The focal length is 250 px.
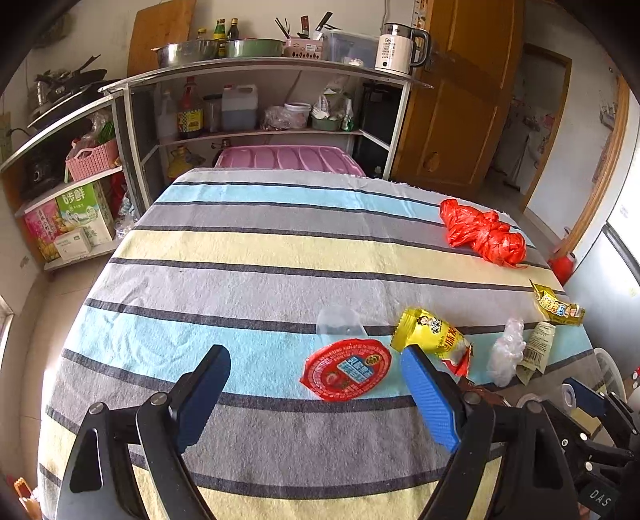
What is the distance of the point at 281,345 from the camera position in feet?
0.483

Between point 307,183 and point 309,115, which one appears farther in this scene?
point 309,115

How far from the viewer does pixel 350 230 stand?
0.238m

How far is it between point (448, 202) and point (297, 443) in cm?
29.3

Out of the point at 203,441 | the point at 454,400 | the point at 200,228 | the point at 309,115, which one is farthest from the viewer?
the point at 309,115

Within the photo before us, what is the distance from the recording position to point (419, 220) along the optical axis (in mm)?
273

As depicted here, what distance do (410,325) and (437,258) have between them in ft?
0.369

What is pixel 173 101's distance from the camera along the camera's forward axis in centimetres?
67.0

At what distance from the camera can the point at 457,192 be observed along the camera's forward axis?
1.301 metres

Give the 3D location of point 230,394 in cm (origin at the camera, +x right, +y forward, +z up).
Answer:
(-4.9, 12.1, -6.4)

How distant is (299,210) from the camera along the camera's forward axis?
0.253 metres

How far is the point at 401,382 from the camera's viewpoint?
5.39 inches

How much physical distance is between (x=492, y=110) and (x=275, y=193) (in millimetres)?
1501

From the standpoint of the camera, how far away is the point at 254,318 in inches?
6.23

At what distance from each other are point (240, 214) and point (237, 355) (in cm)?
15.4

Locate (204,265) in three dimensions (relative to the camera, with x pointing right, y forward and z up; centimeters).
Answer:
(-9.2, 18.5, 1.2)

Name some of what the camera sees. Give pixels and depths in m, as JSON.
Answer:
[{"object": "striped tablecloth", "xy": [248, 248], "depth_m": 0.204}, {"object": "wooden door", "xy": [460, 100], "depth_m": 0.826}, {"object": "red foil lid", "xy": [345, 370], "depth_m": 0.114}]

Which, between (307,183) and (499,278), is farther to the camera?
(307,183)
